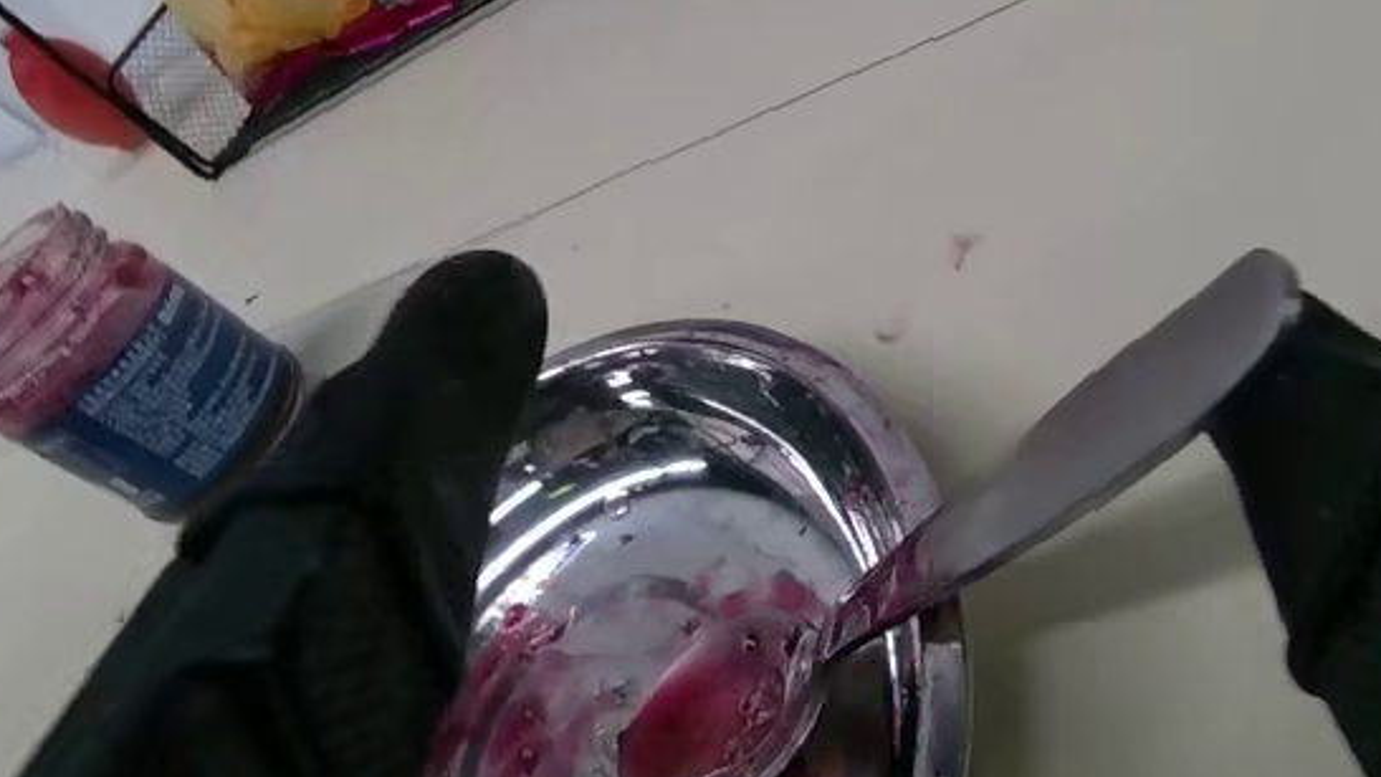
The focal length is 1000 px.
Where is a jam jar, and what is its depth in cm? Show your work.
Pixel: (112, 373)
Endpoints: (60, 465), (171, 269)
Apparent size = √((171 - 60)² + (465 - 269)²) = 225 px
Real size ≈ 5.5 cm
Distance from the camera = focal length · real size / apparent size = 1000 · 5.5 / 225 = 24.4 cm
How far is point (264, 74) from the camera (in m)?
0.483
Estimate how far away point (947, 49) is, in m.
0.237
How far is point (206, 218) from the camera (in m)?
0.464
